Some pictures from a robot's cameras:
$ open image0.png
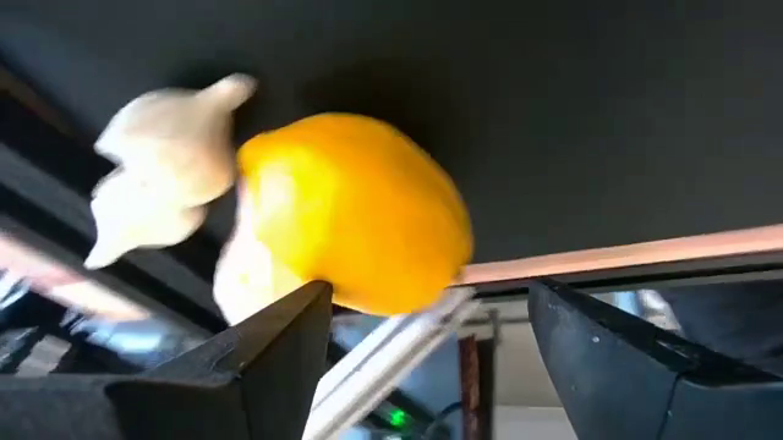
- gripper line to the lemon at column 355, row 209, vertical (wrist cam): up 0.9 inches
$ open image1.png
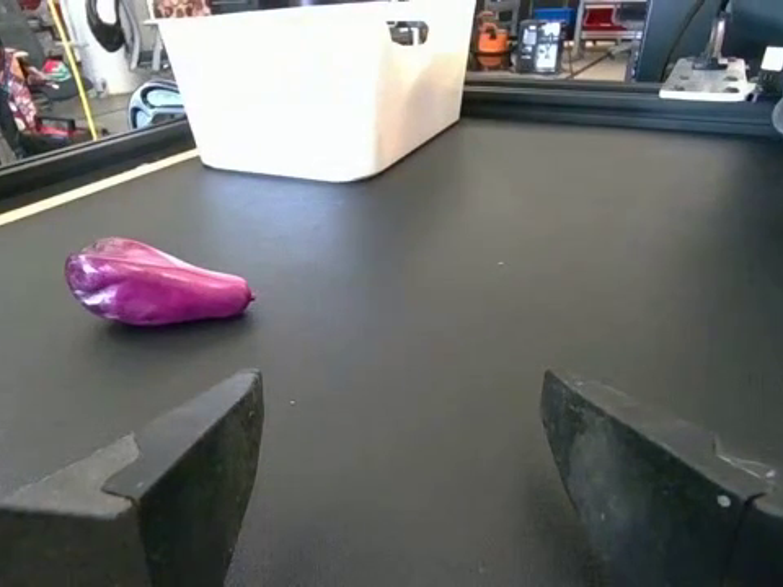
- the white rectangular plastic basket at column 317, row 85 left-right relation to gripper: left
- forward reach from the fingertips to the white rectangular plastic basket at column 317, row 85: 9.2 inches
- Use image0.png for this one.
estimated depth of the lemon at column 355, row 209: 4.0 inches
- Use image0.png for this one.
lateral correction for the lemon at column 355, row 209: left 0.8 inches
